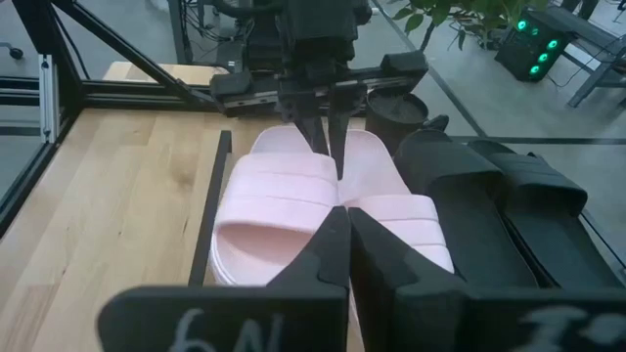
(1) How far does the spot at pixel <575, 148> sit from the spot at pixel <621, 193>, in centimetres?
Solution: They're about 50 cm apart.
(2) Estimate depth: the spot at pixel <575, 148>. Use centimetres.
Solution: Somewhere near 259 cm.
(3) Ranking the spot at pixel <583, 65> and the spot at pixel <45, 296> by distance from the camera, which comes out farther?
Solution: That's the spot at pixel <583, 65>.
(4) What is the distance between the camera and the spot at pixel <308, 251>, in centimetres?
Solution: Close to 7 cm.
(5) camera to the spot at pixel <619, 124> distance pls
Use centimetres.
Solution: 295 cm, roughly.
